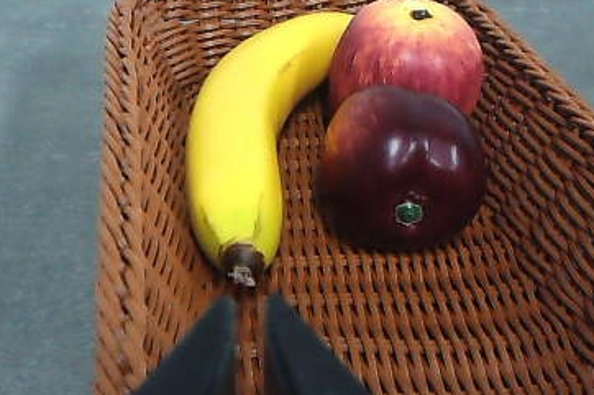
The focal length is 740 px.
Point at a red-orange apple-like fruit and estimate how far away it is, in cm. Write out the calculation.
Location: (406, 49)
Edge pixels: (335, 52), (481, 54)
Size in the image = sqrt((481 - 335)^2 + (54 - 52)^2) = 146 px
Actual size: about 6.5 cm
Depth = focal length * actual size / size in the image = 740 * 6.5 / 146 = 32.9 cm
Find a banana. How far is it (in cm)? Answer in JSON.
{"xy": [246, 130], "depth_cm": 29.6}
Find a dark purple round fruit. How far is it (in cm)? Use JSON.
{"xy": [402, 164], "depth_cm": 27.4}
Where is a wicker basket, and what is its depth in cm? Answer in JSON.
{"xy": [158, 238], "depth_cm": 23.8}
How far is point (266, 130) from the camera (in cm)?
30.4
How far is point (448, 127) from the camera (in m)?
0.283
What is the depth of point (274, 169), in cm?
28.5
